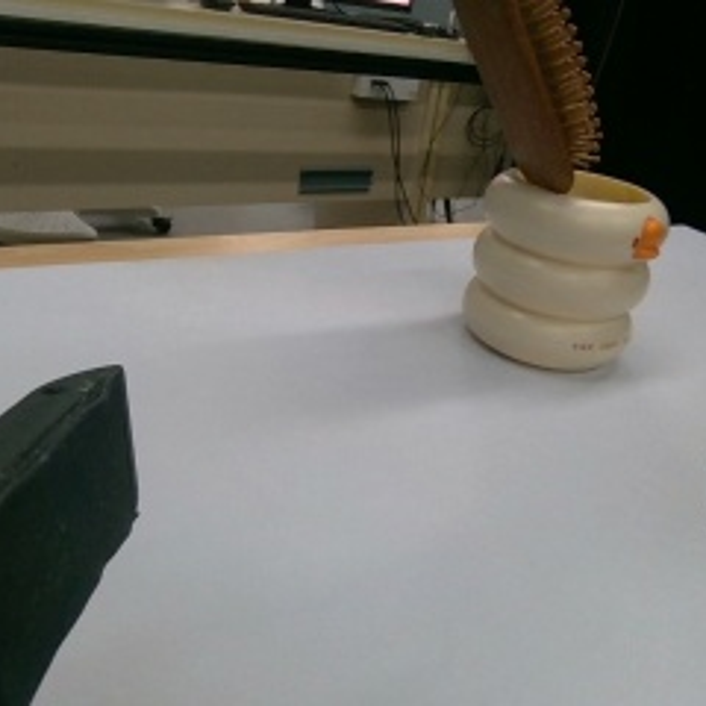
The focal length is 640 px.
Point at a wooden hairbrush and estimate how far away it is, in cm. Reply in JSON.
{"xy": [519, 33], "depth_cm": 28.6}
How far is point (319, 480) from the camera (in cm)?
26.0
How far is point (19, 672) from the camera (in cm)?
6.5
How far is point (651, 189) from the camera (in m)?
1.593
